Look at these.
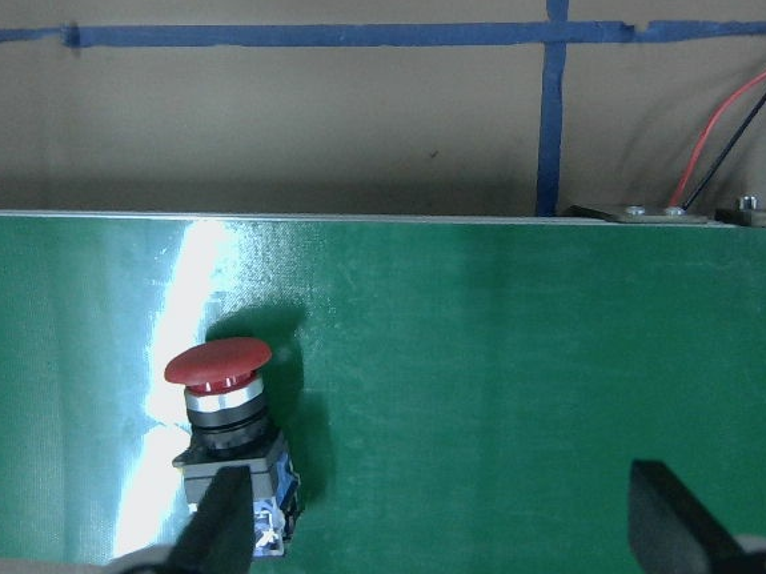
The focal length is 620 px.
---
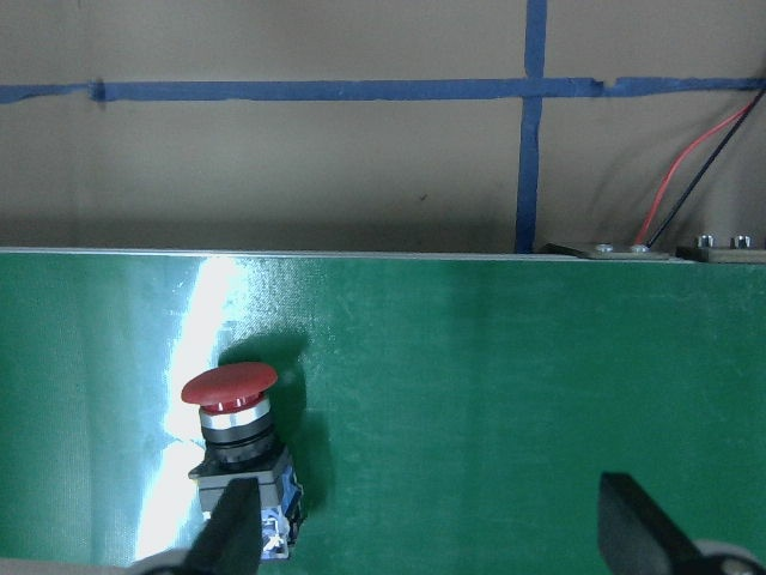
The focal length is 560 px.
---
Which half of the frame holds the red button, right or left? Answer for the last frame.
left
